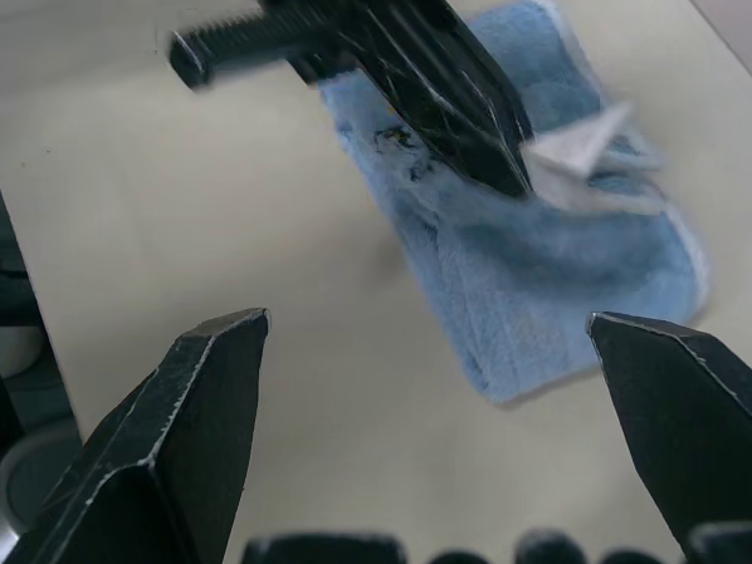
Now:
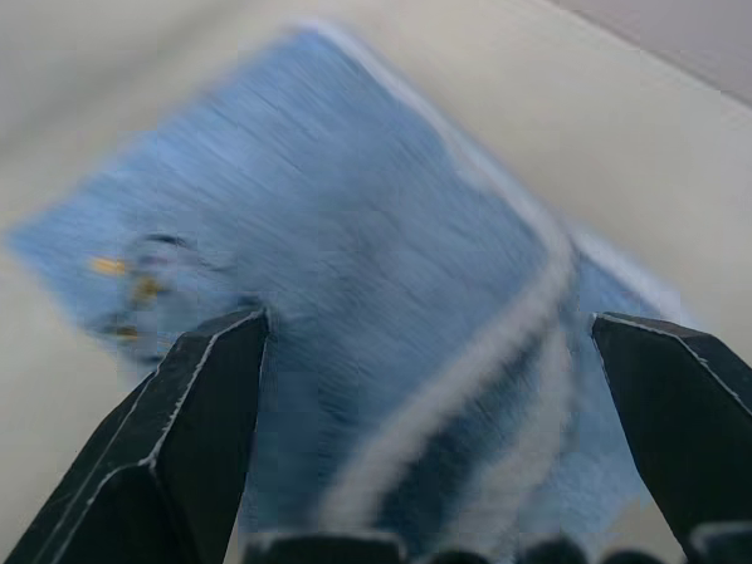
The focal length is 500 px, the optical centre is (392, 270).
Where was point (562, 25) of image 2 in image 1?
[681, 41]
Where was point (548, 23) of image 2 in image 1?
[672, 35]
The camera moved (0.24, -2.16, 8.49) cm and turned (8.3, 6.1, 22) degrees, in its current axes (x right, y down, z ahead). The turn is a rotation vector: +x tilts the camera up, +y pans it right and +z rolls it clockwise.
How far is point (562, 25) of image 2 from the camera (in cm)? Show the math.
In image 1: (681, 41)
Lens distortion: small
With the camera's turn undone = (681, 41) rotated by (-8.3, -6.1, -22) degrees = (519, 59)
Shift in x = 519 - 562 = -43 px
Pixels from centre = 519 - 392 = 127 px
Depth = (focal length * move right - pixels from centre * move ahead) / shift = (500 * 0.24 - 127 * 8.49) / (-43) = (120 - 1078.23) / (-43) = -958.23 / (-43) = 22.3 cm
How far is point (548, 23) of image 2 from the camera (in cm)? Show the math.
In image 1: (672, 35)
Lens distortion: small
With the camera's turn undone = (672, 35) rotated by (-8.3, -6.1, -22) degrees = (509, 57)
Shift in x = 509 - 548 = -39 px
Pixels from centre = 509 - 392 = 117 px
Depth = (focal length * move right - pixels from centre * move ahead) / shift = (500 * 0.24 - 117 * 8.49) / (-39) = (120 - 993.33) / (-39) = -873.33 / (-39) = 22.4 cm
